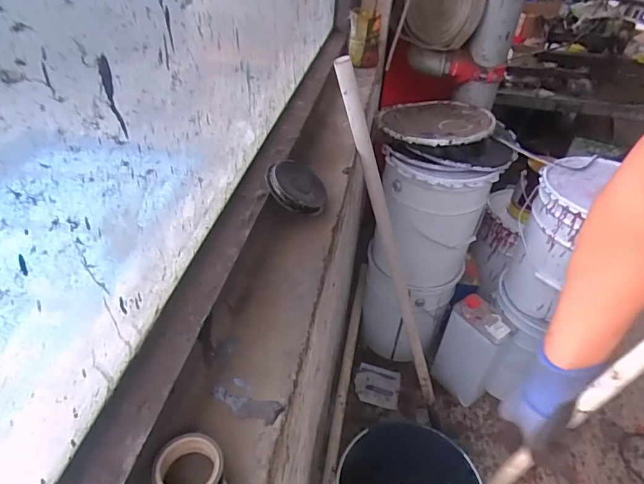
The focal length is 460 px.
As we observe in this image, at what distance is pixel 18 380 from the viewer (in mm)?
246

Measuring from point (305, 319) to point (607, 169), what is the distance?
101.9 centimetres

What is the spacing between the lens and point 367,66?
97.4 centimetres

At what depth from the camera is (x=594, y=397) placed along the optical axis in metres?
0.500

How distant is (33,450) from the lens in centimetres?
26.8

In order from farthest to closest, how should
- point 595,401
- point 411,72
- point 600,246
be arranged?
point 411,72 → point 595,401 → point 600,246

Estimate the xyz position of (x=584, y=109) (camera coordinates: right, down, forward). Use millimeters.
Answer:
(1143, -576, 2001)

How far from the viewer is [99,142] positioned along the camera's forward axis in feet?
0.918

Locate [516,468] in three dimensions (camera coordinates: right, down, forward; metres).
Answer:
(0.258, 0.299, 0.610)

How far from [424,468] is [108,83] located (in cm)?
112.0

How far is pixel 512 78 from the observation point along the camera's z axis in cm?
198.9

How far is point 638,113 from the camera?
1960 millimetres

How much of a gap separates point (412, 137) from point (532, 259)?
44.1cm

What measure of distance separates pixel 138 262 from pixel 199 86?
0.542ft

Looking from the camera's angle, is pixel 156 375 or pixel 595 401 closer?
pixel 156 375

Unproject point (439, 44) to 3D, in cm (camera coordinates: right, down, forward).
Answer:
(29.9, -49.9, 116.8)

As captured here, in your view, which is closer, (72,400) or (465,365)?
(72,400)

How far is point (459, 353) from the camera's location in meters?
1.397

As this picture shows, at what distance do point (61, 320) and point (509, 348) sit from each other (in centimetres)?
127.1

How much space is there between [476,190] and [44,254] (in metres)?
1.002

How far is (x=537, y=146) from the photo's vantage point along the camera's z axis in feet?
7.926

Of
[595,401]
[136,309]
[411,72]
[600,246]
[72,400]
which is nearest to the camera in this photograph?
[72,400]

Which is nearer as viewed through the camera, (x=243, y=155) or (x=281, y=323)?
(x=281, y=323)
